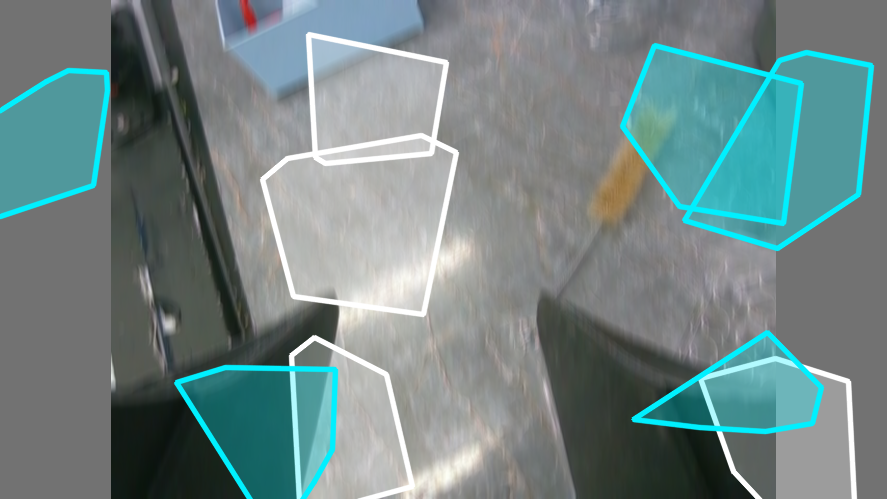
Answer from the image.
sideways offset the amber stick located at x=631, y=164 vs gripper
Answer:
Right by 0.139 m
